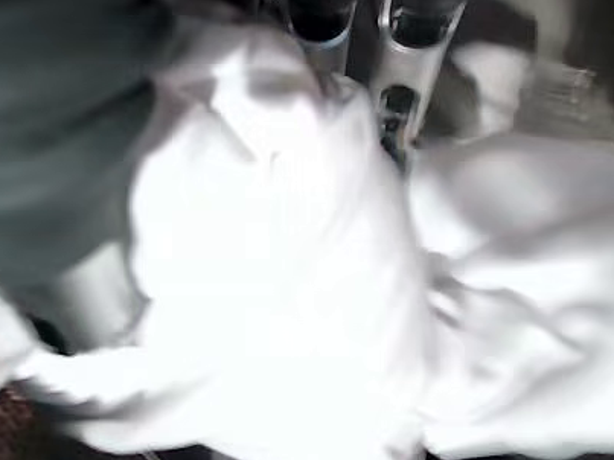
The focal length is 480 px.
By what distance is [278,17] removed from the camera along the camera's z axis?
9.9 centimetres

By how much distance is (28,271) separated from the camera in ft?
0.228

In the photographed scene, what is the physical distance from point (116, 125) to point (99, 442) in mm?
79

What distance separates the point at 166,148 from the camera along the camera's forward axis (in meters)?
0.074

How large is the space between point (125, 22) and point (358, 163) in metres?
0.046

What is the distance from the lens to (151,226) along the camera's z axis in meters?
0.077

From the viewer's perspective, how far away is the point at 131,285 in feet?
0.258

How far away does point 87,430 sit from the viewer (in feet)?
0.332

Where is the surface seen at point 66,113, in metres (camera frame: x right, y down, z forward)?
(-0.028, -0.013, 0.053)

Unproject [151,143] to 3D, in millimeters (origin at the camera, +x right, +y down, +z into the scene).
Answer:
(-24, -13, 72)

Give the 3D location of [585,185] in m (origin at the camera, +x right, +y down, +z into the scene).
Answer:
(0.071, -0.011, 0.136)

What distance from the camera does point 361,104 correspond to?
0.288ft

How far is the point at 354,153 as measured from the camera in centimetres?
8.5

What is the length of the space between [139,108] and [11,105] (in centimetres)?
1.7

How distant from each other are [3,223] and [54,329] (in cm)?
2.5

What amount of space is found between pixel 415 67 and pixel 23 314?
10.1 centimetres

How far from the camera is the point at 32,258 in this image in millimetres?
68
